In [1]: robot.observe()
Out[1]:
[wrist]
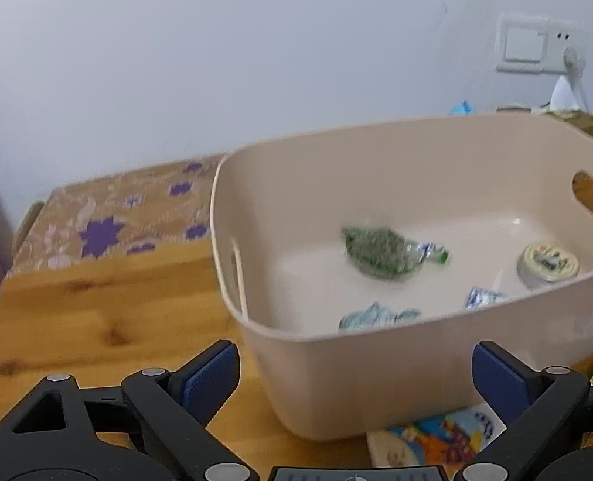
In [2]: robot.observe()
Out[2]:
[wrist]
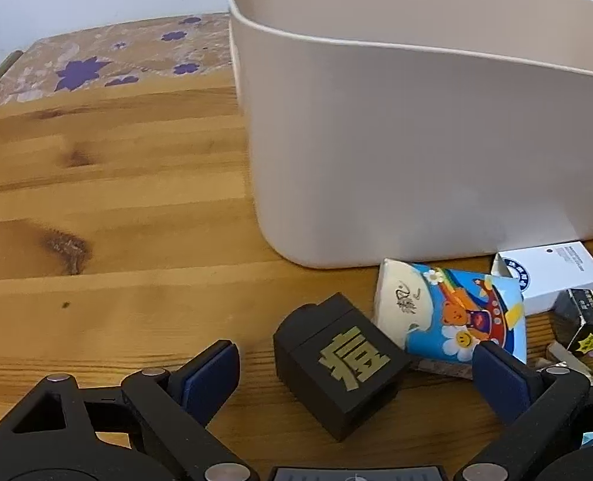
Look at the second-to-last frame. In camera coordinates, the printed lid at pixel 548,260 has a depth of 32.1 centimetres.
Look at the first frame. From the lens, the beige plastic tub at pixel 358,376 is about 19.0 centimetres away.
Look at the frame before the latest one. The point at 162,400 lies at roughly 8.7 centimetres from the camera.
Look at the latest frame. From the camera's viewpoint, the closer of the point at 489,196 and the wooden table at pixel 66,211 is the point at 489,196.
